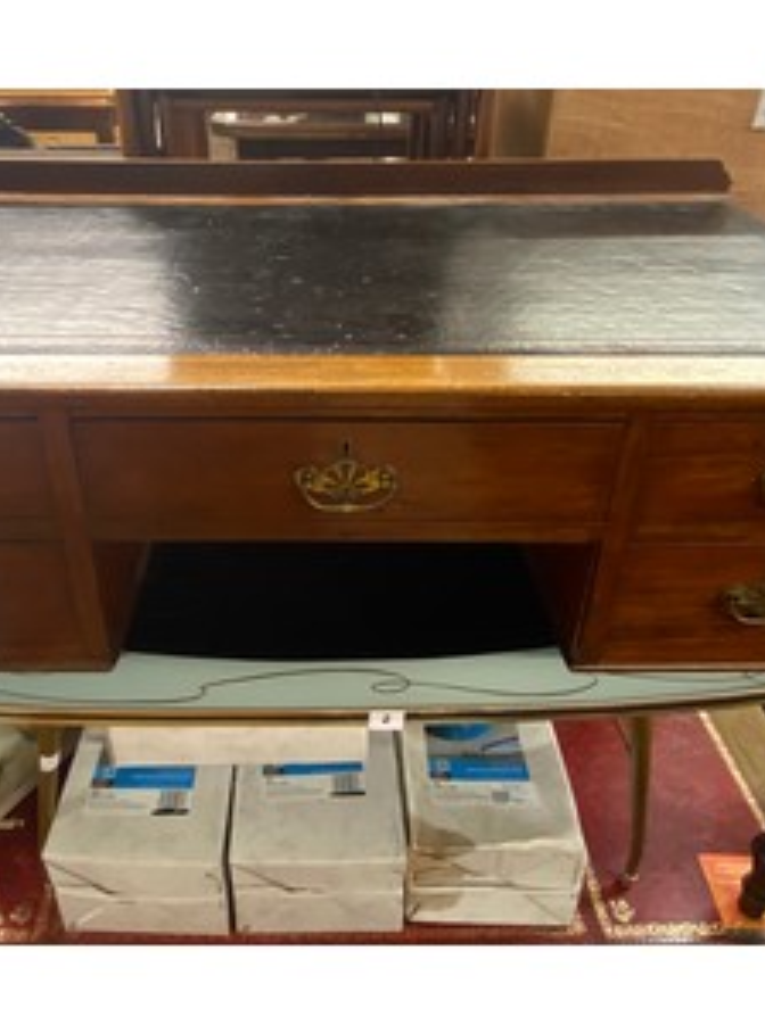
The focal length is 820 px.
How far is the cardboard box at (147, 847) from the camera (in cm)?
105.8
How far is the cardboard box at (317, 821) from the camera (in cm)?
107.3
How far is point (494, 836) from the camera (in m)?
1.09
